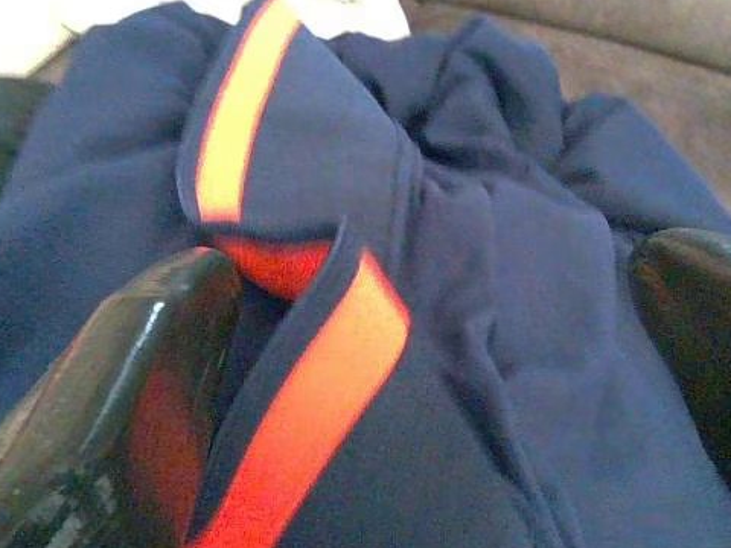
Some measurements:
Is the surface at (453,207) set back farther from the camera than the surface at (148,411)? Return a boolean.
true
Between the surface at (437,454) and the surface at (506,212), what's the distance?
8.2 centimetres
What's the length of the vector from the surface at (148,411) to the surface at (521,277)?
11.0 centimetres
At what distance from the camera does the surface at (536,119) appear?
23.6 centimetres
From where this photo was taken, how far away is the surface at (437,454)?
10.5 centimetres
Say how far the surface at (453,207) is from the surface at (443,338).
3.8 centimetres
Depth estimate for the surface at (521,277), please.
15.5 centimetres
